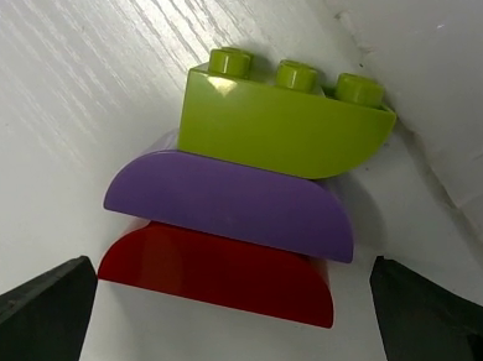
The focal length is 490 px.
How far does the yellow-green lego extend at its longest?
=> Around 0.047 m long.
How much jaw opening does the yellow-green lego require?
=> Just about 0.026 m.
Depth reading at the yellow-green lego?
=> Roughly 0.112 m.
